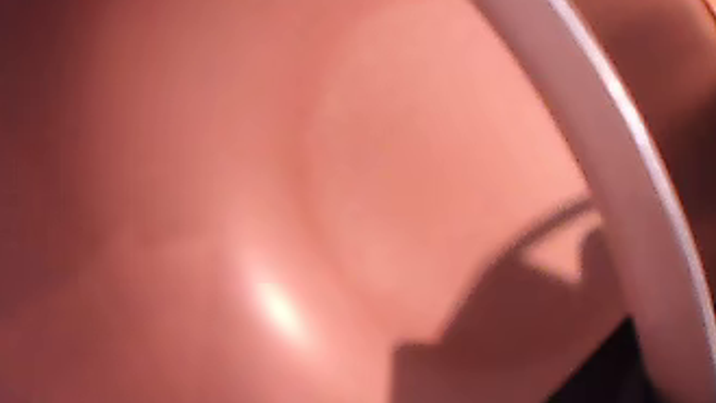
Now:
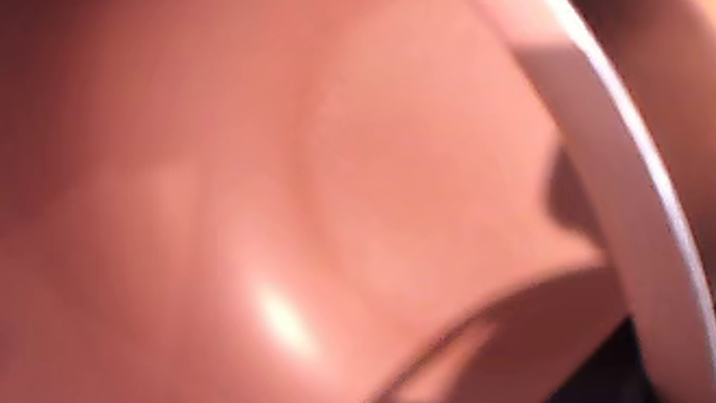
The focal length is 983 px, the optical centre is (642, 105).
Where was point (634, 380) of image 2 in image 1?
on the gripper
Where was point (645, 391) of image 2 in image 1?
on the gripper
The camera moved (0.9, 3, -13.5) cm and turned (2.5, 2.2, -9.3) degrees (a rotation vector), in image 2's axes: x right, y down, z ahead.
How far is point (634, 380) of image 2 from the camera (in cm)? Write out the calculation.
Same point in image 1: it moves with the camera, so can't triangulate
Estimated depth ≈ 10.7 cm
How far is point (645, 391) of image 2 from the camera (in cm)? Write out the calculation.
Same point in image 1: it moves with the camera, so can't triangulate
Estimated depth ≈ 10.7 cm
